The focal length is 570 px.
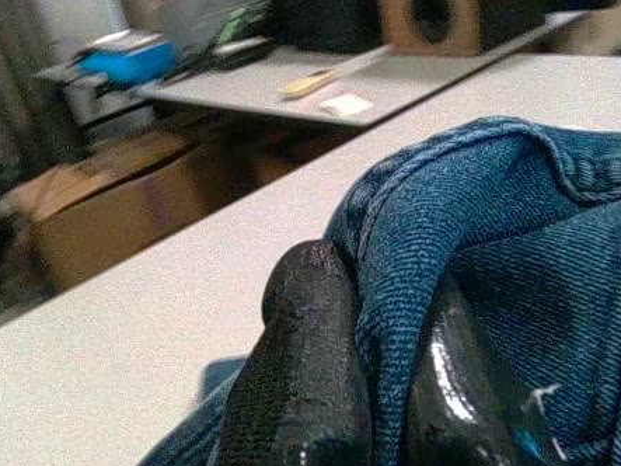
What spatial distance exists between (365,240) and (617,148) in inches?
2.00

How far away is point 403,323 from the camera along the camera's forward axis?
0.221 ft

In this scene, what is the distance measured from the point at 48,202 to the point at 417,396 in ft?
3.92

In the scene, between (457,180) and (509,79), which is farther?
(509,79)

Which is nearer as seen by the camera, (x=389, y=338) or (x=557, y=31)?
(x=389, y=338)

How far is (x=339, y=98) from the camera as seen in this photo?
914mm

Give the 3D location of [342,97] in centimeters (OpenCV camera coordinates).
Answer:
(5.2, -22.0, 92.1)

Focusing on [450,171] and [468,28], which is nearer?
[450,171]

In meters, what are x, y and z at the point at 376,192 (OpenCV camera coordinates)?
(0.010, -0.006, 0.085)

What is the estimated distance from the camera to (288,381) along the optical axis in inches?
2.41

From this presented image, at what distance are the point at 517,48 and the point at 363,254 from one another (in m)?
1.04

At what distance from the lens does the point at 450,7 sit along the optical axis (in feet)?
3.24

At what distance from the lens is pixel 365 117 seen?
85.2cm

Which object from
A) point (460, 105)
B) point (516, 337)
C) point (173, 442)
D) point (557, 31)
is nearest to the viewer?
point (516, 337)

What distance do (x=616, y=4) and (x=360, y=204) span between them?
4.046 feet

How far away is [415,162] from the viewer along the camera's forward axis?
0.276ft

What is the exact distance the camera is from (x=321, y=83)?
1001mm

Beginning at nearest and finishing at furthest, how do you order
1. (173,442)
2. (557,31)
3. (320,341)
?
1. (320,341)
2. (173,442)
3. (557,31)

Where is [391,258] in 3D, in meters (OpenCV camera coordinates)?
(0.010, 0.003, 0.073)

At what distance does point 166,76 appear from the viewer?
1.26 metres

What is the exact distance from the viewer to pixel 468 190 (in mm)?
84

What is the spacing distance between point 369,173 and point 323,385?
0.04 m
